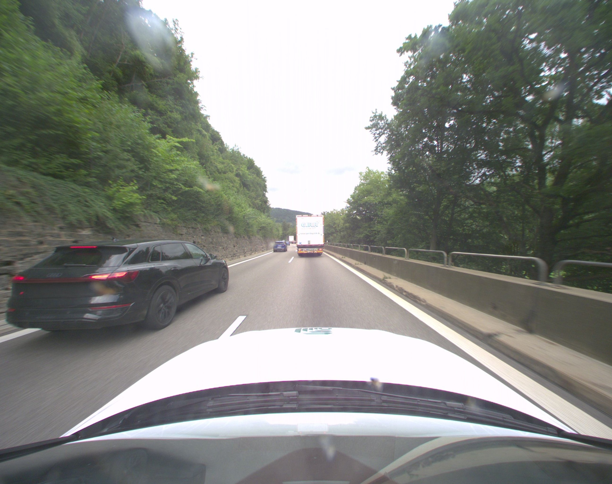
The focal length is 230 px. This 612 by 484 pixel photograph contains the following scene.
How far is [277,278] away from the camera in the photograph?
31.0ft

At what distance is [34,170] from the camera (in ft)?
19.5

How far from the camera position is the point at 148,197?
9890 mm

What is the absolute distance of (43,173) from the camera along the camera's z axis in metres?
6.19

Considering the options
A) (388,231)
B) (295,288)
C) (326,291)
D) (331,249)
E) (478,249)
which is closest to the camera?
(326,291)

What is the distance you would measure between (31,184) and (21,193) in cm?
31

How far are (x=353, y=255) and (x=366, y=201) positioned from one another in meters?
14.7

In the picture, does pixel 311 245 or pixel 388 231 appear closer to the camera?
pixel 311 245

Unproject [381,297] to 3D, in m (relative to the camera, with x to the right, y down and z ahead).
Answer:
(1.92, 1.51, 6.14)

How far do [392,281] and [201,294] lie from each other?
5.77 metres

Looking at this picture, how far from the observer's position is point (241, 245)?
21655 mm

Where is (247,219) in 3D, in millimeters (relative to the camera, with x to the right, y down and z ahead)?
(-7020, -2278, 25581)

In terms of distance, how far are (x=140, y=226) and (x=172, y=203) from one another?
124 inches

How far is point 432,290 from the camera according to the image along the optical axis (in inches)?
244

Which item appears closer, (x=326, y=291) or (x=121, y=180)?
(x=326, y=291)

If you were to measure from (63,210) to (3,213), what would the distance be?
118 centimetres

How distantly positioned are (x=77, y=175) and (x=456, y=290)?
1091 centimetres

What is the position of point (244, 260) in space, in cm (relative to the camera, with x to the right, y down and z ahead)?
(-537, 162, 1881)

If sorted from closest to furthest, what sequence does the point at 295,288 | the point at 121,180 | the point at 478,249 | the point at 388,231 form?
1. the point at 295,288
2. the point at 121,180
3. the point at 478,249
4. the point at 388,231

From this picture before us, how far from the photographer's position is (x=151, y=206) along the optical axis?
10226 mm

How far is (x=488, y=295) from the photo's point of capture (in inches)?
166

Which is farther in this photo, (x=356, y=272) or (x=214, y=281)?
(x=356, y=272)

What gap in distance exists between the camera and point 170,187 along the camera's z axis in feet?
37.0
